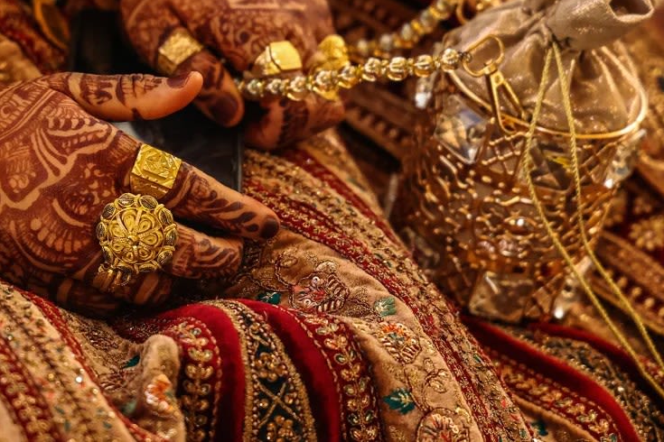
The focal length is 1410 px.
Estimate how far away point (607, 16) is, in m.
0.53
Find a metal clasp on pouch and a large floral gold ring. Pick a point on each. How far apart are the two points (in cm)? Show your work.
Metal clasp on pouch: pixel (495, 83), depth ≈ 55.6 cm
Large floral gold ring: pixel (135, 237), depth ≈ 50.0 cm
Difference in the image plane ≈ 15.1 cm
Depth difference = 55.6 - 50.0 = 5.6 cm
Distance = √(difference in the image plane² + depth difference²) = √(15.1² + 5.6²) = 16.1 cm
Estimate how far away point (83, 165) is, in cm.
50.7
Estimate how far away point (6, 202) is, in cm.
50.6
